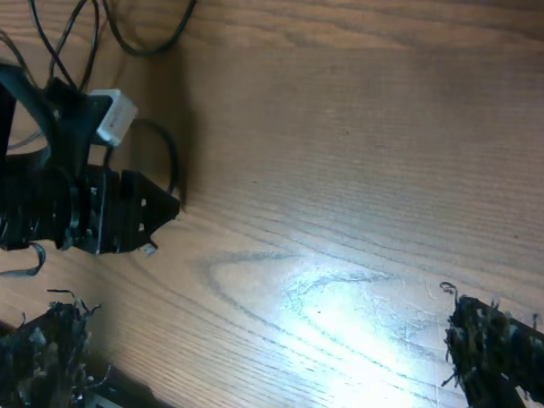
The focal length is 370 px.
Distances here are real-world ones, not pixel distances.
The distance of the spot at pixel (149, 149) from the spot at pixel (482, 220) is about 0.317m.
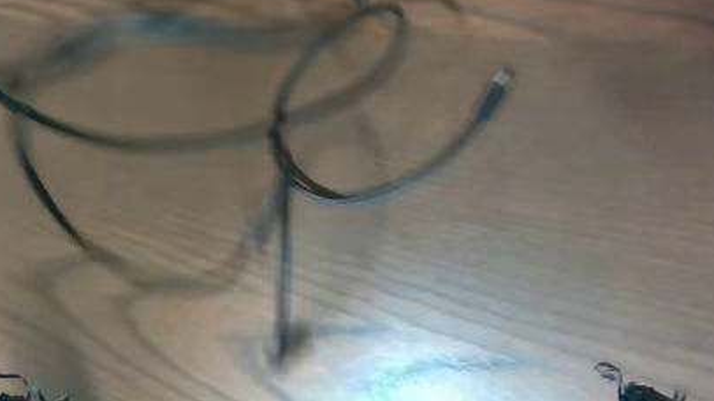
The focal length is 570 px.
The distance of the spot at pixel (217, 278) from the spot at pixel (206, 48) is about 0.168m.
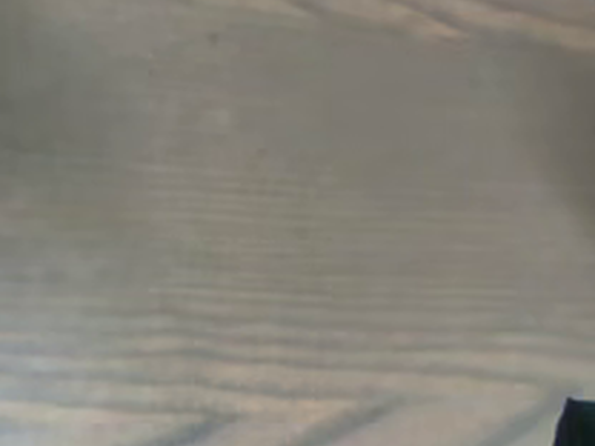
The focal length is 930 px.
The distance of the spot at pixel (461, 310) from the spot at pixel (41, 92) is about 0.224m.
